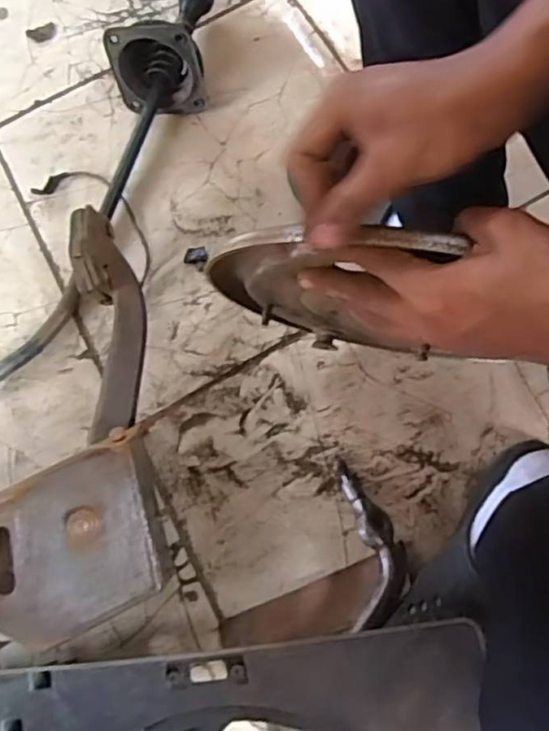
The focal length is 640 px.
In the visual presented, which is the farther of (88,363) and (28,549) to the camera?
(88,363)

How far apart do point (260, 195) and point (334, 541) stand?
0.363 meters

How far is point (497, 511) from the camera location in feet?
1.719

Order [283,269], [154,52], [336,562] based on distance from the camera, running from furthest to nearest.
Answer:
[154,52] → [336,562] → [283,269]

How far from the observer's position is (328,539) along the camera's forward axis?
612 millimetres

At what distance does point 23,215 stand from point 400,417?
46.0 cm

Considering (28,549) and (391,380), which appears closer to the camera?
(28,549)

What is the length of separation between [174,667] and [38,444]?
24.5 centimetres

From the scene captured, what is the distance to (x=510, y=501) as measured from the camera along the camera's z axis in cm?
52.4

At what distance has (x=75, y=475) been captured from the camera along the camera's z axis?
0.557 metres

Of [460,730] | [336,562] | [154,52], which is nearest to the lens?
[460,730]

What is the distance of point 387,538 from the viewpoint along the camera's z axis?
57.6cm

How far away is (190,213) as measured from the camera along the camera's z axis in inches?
26.99

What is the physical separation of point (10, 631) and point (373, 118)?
1.605ft

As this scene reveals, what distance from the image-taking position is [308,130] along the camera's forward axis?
33.1 cm

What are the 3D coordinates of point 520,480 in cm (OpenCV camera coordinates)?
(20.2, 9.2, 53.7)

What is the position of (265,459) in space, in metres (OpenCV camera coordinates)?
(-0.009, 0.088, 0.630)

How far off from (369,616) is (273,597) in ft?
0.294

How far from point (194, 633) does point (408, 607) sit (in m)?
0.191

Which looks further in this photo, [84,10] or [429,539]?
[84,10]

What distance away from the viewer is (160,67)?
68.2 cm

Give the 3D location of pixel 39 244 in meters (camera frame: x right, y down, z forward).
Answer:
(-0.257, -0.133, 0.685)

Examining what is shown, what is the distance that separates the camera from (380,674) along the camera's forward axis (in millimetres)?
486
